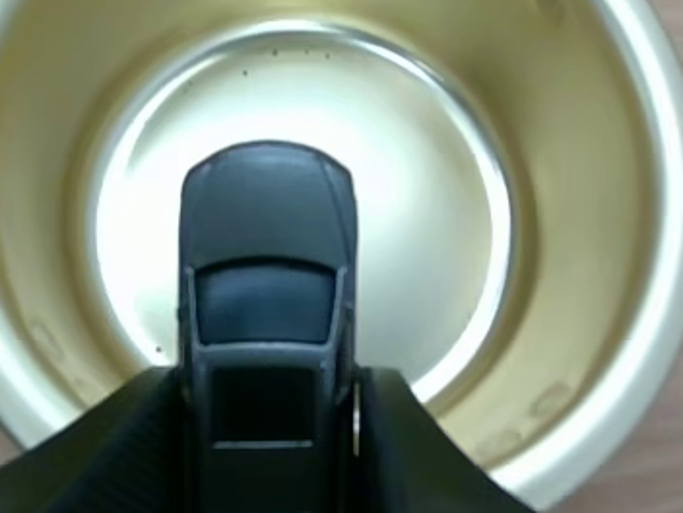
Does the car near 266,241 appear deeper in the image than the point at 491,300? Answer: No.
